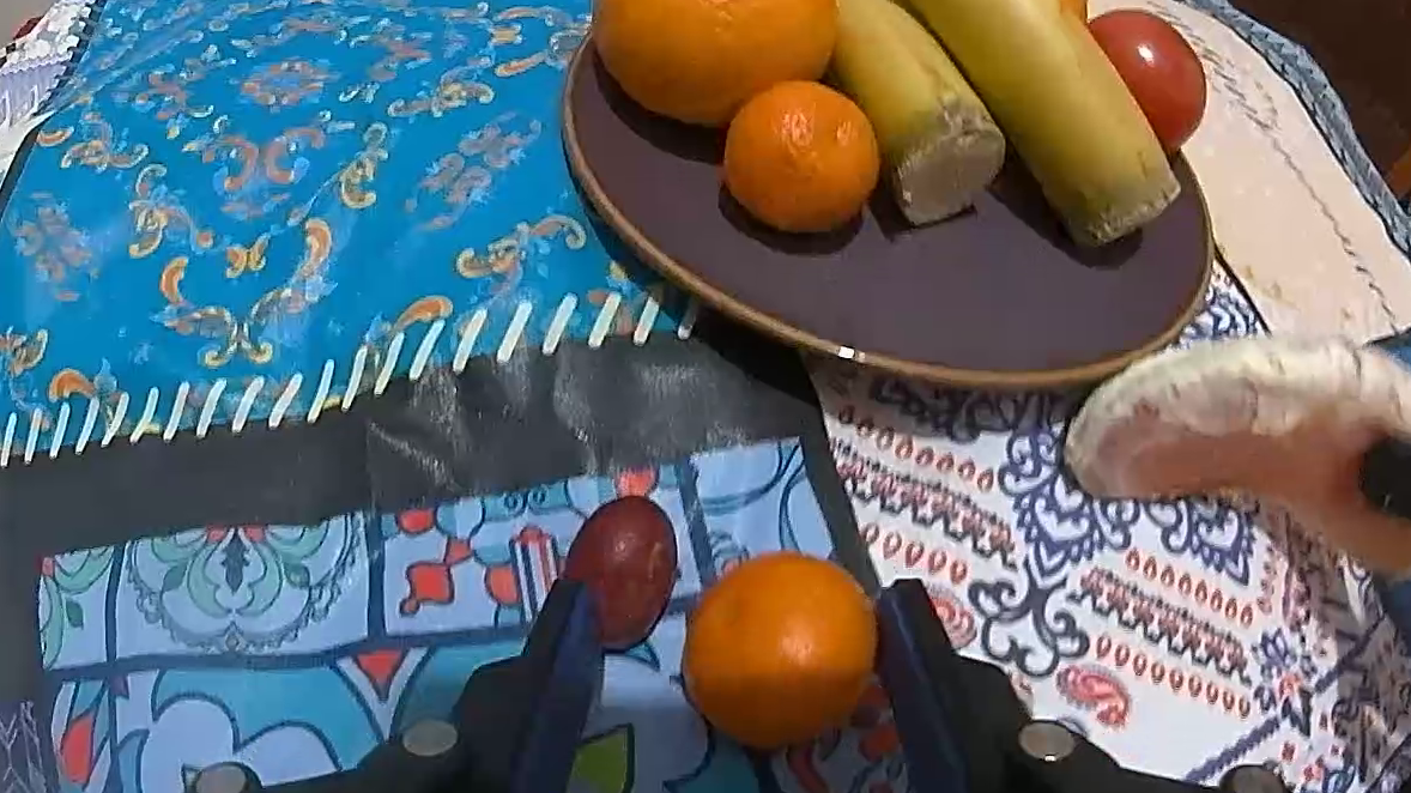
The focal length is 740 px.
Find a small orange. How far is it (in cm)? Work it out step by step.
Location: (777, 660)
Opposite edges: (683, 651), (876, 651)
Size in pixels = 876 − 683 = 193 px
True size ≈ 3.0 cm
Depth = focal length × true size ÷ size in pixels = 740 × 3.0 ÷ 193 = 11.5 cm
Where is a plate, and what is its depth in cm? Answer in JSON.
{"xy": [933, 313], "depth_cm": 17.3}
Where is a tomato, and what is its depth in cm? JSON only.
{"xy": [1149, 73], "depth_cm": 17.9}
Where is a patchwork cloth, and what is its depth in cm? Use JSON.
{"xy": [262, 145], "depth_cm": 17.2}
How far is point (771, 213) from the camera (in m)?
0.168
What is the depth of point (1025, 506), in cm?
15.7
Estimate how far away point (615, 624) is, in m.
0.127
